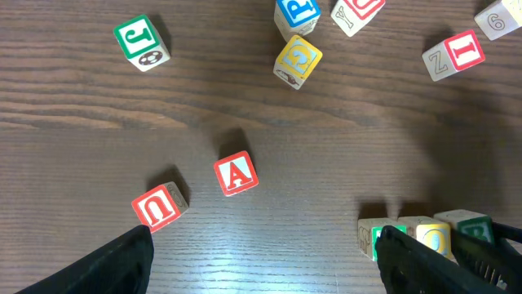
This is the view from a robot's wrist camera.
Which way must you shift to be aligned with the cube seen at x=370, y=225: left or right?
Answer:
right
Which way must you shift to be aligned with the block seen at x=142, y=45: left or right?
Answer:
left
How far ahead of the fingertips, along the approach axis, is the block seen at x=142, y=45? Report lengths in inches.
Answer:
6
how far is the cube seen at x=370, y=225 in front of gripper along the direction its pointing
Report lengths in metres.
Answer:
0.10
